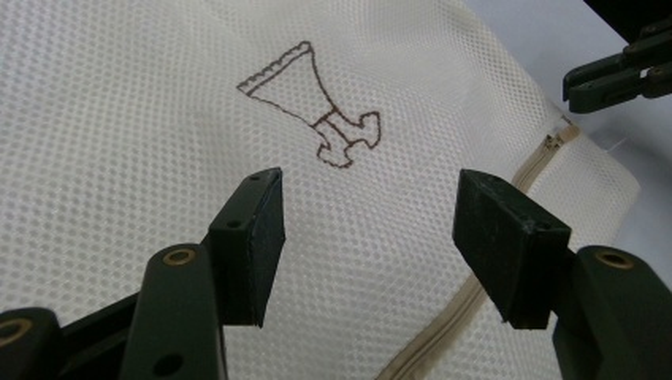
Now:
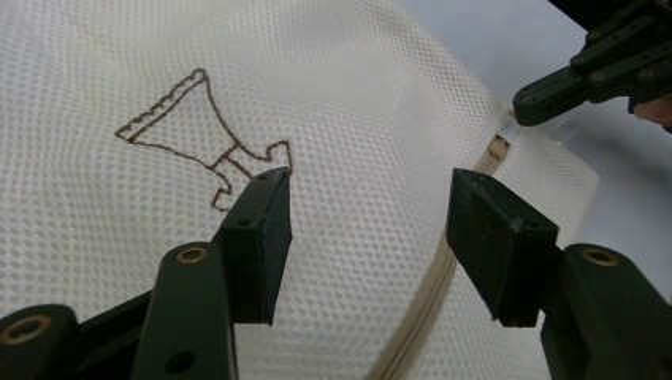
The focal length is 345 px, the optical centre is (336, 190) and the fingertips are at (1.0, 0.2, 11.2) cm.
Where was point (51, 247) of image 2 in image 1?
[181, 175]
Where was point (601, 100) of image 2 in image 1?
[657, 95]
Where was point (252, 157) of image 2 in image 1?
[347, 122]
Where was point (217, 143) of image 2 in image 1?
[318, 106]
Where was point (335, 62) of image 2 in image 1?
[412, 51]
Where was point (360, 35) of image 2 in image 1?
[432, 30]
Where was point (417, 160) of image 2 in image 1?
[482, 146]
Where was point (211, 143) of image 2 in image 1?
[312, 106]
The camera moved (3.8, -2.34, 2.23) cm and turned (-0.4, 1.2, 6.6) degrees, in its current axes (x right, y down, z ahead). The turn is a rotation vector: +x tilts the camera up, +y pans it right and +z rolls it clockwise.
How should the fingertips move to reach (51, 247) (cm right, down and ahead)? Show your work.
Same point in image 1: (181, 175)
Lens distortion: small
Without the rotation = (181, 175) rotated by (0.4, -1.2, -6.6) degrees = (171, 191)
Parallax in x = 171 - 51 = 120 px
Pixels from centre = 171 - 336 = -165 px
Depth = (focal length * move right - pixels from centre * move ahead) / parallax = (345 * 3.8 - (-165) * 2.23) / 120 = (1311 - (-367.95)) / 120 = 1678.95 / 120 = 14.0 cm
Right of the camera ≈ -11.7 cm
Down from the camera ≈ 2.4 cm
From the fingertips = (right, down, depth) - fingertips = (-11.7, 2.4, 14.0) - (1.0, 0.2, 11.2) = (-12.7, 2.2, 2.8) cm
Between the fingers? no
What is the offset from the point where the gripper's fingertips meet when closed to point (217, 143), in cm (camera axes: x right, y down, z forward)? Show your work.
Same point in image 1: (318, 106)
Lens distortion: small
Without the rotation = (318, 106) rotated by (0.4, -1.2, -6.6) degrees = (301, 106)
Parallax in x = 301 - 217 = 84 px
Pixels from centre = 301 - 336 = -35 px
Depth = (focal length * move right - pixels from centre * move ahead) / parallax = (345 * 3.8 - (-35) * 2.23) / 84 = (1311 - (-78.05)) / 84 = 1389.05 / 84 = 16.5 cm
Right of the camera = (x - centre x) * depth / focal length = (217 - 336) * 16.5 / 345 = -5.7 cm
Down from the camera = (y - centre y) * depth / focal length = (143 - 190) * 16.5 / 345 = -2.2 cm
From the fingertips = (right, down, depth) - fingertips = (-5.7, -2.2, 16.5) - (1.0, 0.2, 11.2) = (-6.7, -2.4, 5.3) cm
Between the fingers? no
